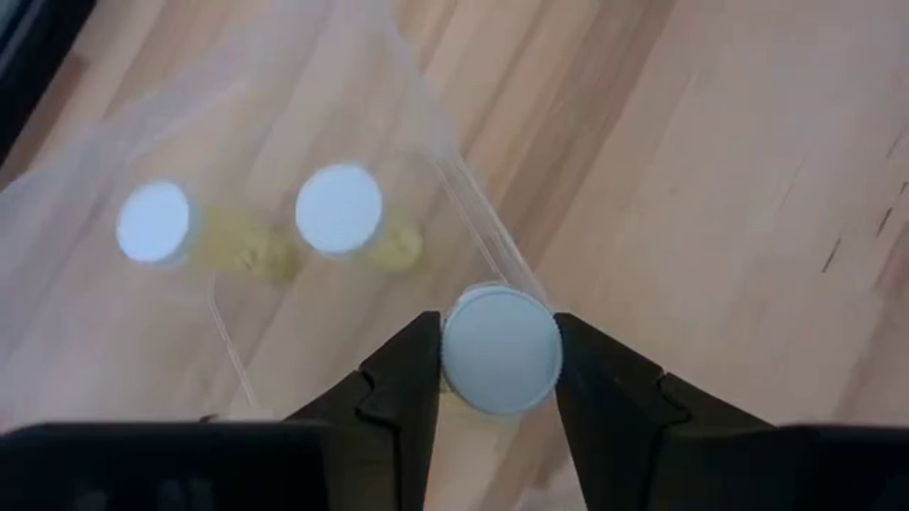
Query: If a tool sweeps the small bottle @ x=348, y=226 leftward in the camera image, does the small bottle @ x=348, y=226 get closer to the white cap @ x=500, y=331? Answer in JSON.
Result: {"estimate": "no"}
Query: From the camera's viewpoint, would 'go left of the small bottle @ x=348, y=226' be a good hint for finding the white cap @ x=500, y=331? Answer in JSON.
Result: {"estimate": "no"}
